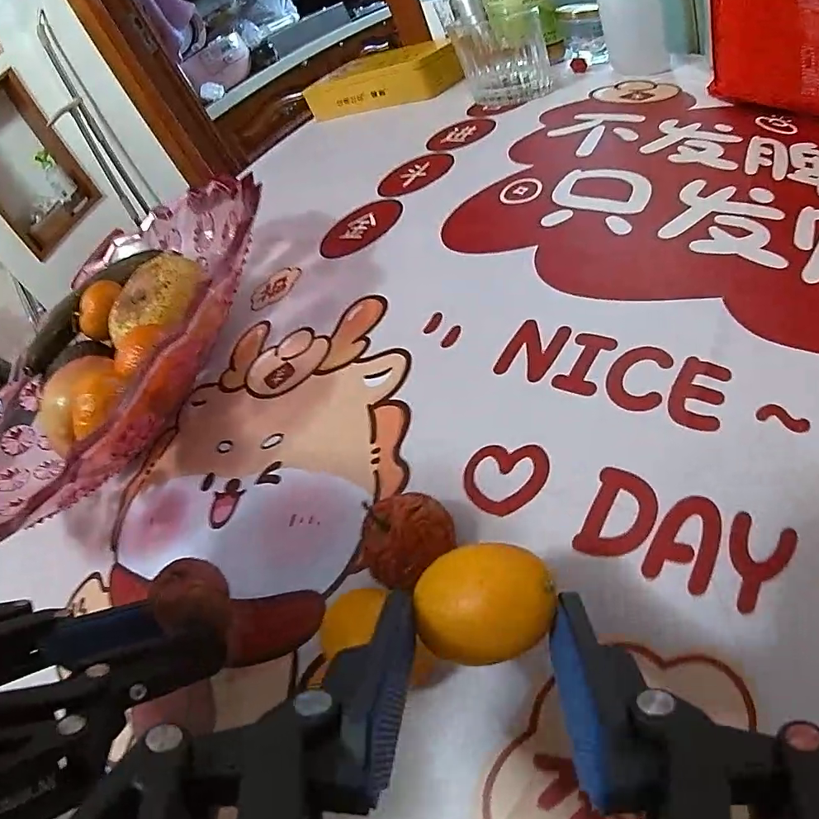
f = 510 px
<question>When the pink scalloped bowl near (211, 229) is moved over to the orange near (486, 601), does it end up farther from the camera or closer to it?</question>
<answer>closer</answer>
<question>Estimate the width of the orange near (486, 601): is it above 60 millimetres?</question>
<answer>nope</answer>
<question>Considering only the vertical axis of the image, is the orange near (486, 601) down or up from the pink scalloped bowl near (211, 229)?</question>
<answer>down</answer>
<question>In image coordinates, is the orange near (486, 601) located right or left of the pink scalloped bowl near (211, 229)?</question>
<answer>right</answer>
